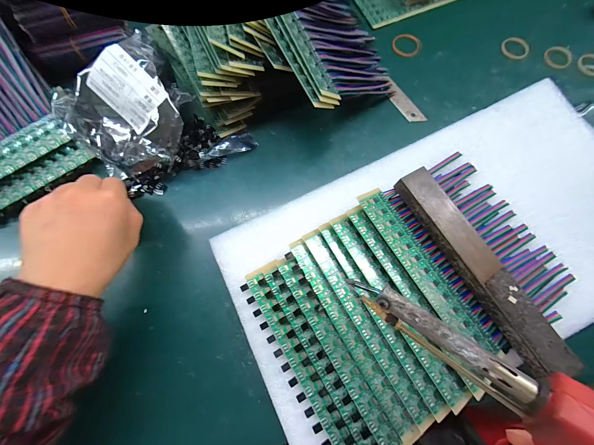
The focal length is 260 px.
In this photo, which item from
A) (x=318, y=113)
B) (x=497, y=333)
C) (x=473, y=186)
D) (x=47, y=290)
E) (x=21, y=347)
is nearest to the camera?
(x=21, y=347)

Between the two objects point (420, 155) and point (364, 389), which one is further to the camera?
point (420, 155)

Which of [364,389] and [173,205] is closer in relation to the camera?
[364,389]

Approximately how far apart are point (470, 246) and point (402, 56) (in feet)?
0.807

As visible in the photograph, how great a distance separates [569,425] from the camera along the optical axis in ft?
0.379

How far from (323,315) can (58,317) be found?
0.602 feet

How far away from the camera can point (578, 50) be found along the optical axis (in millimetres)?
322

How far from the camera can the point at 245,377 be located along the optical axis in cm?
22.6

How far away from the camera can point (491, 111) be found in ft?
0.909

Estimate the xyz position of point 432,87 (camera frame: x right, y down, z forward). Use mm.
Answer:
(158, -158, 308)

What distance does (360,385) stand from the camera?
203 millimetres

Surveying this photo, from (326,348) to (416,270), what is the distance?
0.097 metres

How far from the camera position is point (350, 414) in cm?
20.0

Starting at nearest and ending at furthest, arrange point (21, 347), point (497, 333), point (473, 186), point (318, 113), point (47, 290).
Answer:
point (21, 347) < point (47, 290) < point (497, 333) < point (473, 186) < point (318, 113)

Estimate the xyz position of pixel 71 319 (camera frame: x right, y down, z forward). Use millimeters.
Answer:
(-150, 65, 176)

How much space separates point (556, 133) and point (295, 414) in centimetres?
35.6

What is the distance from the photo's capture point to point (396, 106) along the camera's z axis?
302 millimetres

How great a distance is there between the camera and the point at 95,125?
0.889 ft

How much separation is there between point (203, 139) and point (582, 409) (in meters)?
0.338

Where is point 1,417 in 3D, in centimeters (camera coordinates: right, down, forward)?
(-16.2, 10.7, 14.5)

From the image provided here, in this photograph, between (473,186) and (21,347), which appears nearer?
(21,347)

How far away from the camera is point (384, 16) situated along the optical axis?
1.100ft

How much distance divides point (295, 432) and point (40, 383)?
173mm
